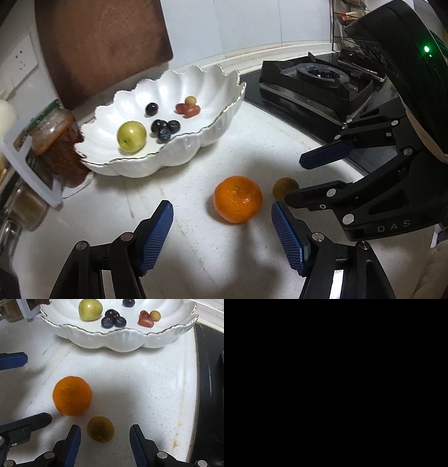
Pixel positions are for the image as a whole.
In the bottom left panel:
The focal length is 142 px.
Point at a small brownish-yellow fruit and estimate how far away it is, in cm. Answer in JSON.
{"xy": [100, 429], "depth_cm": 13.2}
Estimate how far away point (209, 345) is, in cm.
21.3
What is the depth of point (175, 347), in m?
0.217
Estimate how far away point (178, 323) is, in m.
0.211
